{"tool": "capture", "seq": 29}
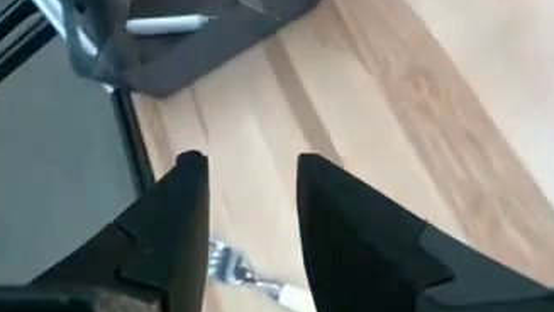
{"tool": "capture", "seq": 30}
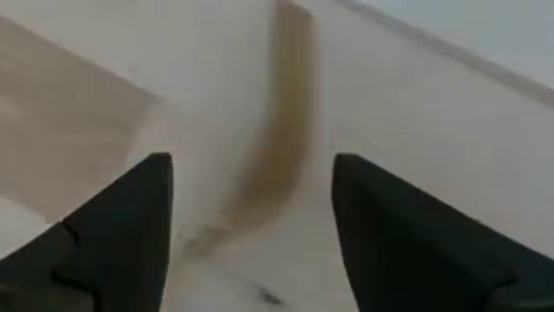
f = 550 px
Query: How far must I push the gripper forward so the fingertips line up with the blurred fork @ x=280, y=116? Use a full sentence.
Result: The forward offset of the blurred fork @ x=280, y=116 from the gripper's fingertips along the gripper's pointing direction is 3.3 centimeters.
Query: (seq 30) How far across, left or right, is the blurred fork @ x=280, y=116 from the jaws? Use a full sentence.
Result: The side-to-side move that centers the gripper on the blurred fork @ x=280, y=116 is 0.9 centimeters to the right.
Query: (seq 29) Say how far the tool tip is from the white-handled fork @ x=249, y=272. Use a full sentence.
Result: The white-handled fork @ x=249, y=272 sits 28.2 centimeters from the gripper's fingertips.
